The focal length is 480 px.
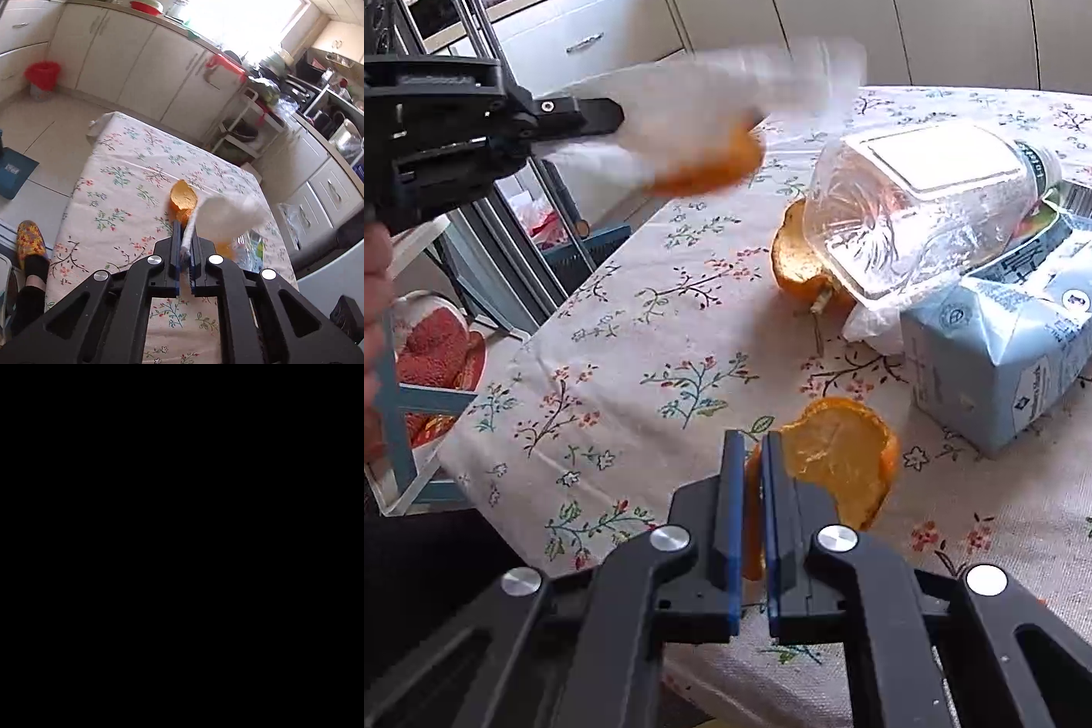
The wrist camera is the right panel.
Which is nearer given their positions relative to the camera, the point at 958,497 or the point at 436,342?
the point at 958,497

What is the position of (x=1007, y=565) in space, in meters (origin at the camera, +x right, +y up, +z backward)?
(0.083, -0.063, -0.116)

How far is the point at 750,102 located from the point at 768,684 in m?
0.210

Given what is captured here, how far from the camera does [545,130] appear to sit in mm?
169

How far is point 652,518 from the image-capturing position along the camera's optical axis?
0.173m

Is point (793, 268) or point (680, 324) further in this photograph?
point (680, 324)

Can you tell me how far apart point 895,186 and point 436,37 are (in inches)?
46.27

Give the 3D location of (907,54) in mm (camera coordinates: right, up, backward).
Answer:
(476, 827, -1007)

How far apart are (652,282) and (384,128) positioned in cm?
19.1

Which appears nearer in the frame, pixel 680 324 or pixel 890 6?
pixel 680 324

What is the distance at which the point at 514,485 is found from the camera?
20.4cm

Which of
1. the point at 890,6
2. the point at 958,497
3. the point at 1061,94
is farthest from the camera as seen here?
the point at 890,6

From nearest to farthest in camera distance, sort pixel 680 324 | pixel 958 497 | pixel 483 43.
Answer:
pixel 958 497 < pixel 680 324 < pixel 483 43

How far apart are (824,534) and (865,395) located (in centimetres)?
10.7

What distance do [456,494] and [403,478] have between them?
63 mm

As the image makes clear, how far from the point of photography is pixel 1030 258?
14.4cm

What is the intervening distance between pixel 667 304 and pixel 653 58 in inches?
54.31

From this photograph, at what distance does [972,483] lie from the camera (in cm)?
14.0

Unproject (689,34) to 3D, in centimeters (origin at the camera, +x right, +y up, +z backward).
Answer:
(-14.2, 108.6, -129.2)

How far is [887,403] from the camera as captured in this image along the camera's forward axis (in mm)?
174

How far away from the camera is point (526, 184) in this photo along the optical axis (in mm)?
1065

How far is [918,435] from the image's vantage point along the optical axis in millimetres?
160

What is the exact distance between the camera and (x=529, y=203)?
101.5 centimetres
